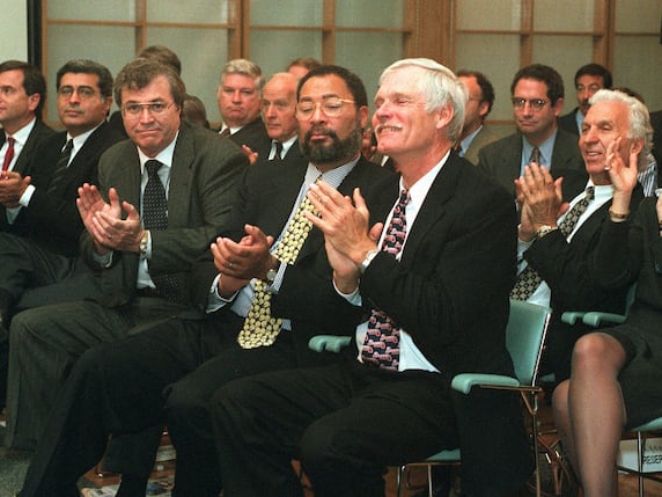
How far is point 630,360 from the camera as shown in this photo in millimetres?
3304

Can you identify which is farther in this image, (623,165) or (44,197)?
(44,197)

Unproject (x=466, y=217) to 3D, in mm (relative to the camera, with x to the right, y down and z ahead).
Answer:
(353, -81, 2893)

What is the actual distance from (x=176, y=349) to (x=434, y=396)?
107 cm

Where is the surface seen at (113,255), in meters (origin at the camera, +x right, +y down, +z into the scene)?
(-0.76, 0.02, 3.92)

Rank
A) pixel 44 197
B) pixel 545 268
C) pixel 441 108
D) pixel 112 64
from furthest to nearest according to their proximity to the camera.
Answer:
pixel 112 64 → pixel 44 197 → pixel 545 268 → pixel 441 108

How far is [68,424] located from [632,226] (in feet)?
6.24

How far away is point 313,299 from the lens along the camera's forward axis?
10.5 feet

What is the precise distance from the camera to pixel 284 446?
3.04m

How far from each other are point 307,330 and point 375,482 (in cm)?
70

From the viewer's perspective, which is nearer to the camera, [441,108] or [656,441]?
[441,108]

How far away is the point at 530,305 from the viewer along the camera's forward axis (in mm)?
3104

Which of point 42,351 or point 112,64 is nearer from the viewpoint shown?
point 42,351

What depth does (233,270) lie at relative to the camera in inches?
128

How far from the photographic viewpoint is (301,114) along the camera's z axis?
12.0ft

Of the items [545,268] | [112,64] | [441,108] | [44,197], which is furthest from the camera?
[112,64]

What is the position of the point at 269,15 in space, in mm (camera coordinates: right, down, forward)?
(-428, -1607, 7703)

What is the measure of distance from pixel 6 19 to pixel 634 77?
4.46 meters

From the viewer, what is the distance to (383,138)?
3078 mm

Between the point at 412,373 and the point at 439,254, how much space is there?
1.06ft

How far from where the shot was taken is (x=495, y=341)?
2.93m

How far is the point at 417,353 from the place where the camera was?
116 inches

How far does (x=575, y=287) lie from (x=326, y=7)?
15.0 ft
